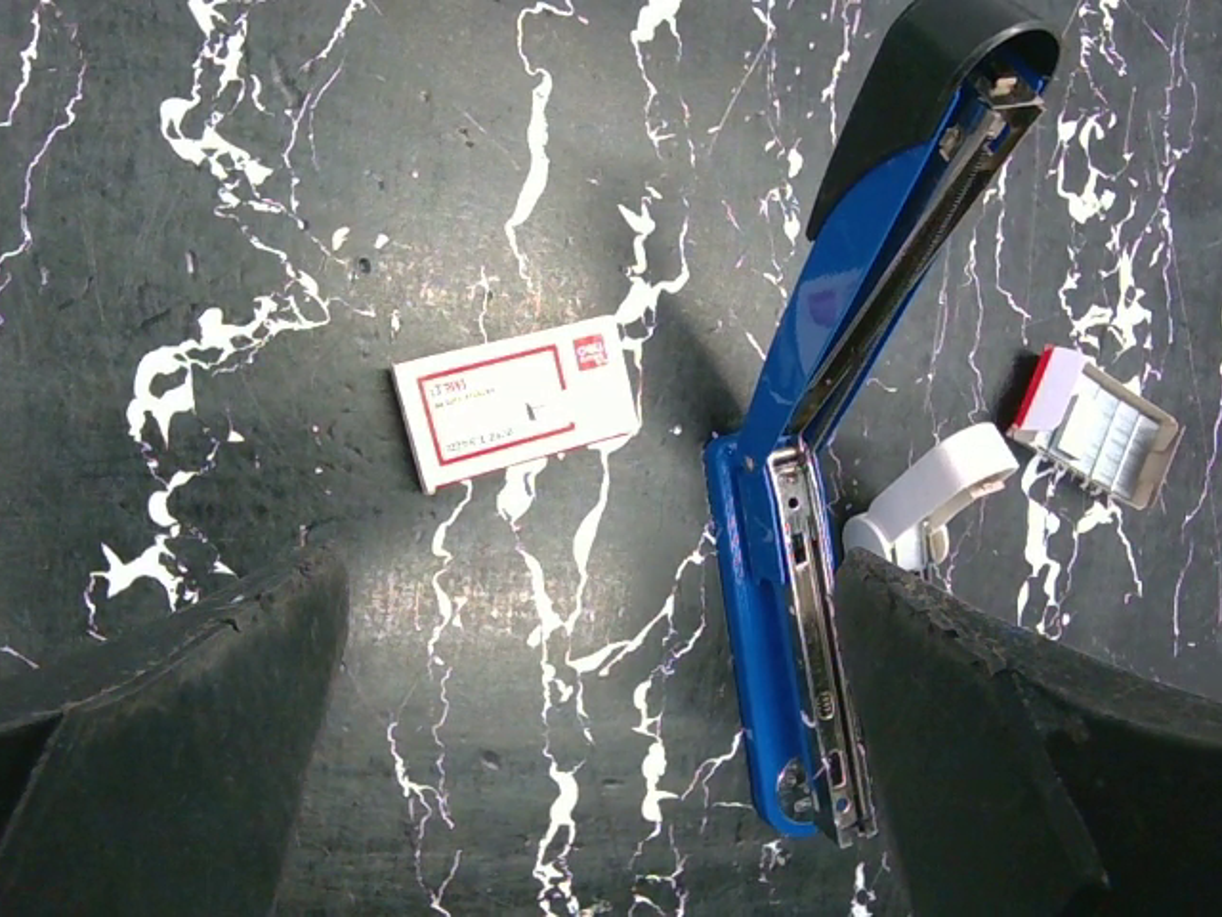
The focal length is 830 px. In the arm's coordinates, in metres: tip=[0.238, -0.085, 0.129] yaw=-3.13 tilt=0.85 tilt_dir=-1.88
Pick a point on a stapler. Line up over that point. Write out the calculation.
Stapler: at (951, 96)
Where the gripper would land: (469, 492)
Gap right in the image ~ 0.069 m
Gap up in the image ~ 0.087 m
Image right, in the arm's axes = (cos(yaw), sin(yaw)) = (cos(-3.13), sin(-3.13)) = (-1.000, -0.012)
Image up, in the arm's axes = (-sin(yaw), cos(yaw)) = (0.012, -1.000)
Move = gap right * image right + gap up * image up = 0.069 * (-1.000, -0.012) + 0.087 * (0.012, -1.000) = (-0.068, -0.088) m
Target = tip + move = (0.238, -0.085) + (-0.068, -0.088) = (0.170, -0.173) m
Distance to move = sqrt((-0.068)**2 + (-0.088)**2) = 0.111 m
Lined up before moving (within 0.02 m)? 0.111 >= 0.02, so no
